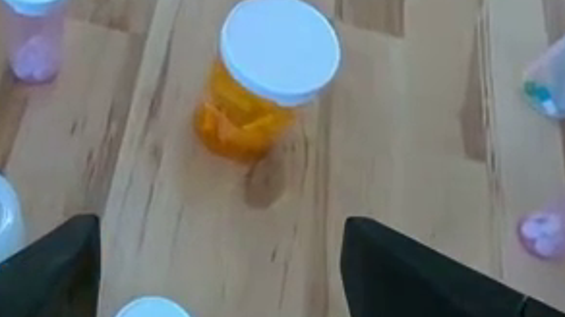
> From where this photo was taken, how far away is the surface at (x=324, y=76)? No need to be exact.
Approximately 23 cm.
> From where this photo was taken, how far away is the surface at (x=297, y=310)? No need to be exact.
Approximately 26 cm.
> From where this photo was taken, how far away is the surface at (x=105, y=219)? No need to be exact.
Approximately 25 cm.
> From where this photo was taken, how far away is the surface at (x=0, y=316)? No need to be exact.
Approximately 6 cm.
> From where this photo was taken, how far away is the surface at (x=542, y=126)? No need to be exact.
Approximately 35 cm.
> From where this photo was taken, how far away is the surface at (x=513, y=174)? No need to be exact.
Approximately 33 cm.
